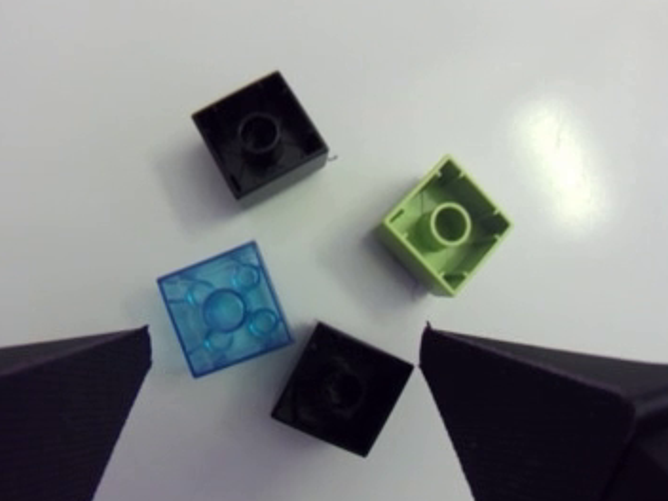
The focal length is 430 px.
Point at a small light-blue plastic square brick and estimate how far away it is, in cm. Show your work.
Position in the image: (219, 295)
Endpoints: (206, 260), (243, 360)
Span in pixels = √((243 − 206)² + (360 − 260)²) = 107 px
True span ≈ 3.1 cm
Depth = focal length × true span ÷ span in pixels = 430 × 3.1 ÷ 107 = 12.5 cm
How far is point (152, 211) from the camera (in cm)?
14.7
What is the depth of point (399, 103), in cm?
15.1
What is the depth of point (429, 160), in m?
0.147
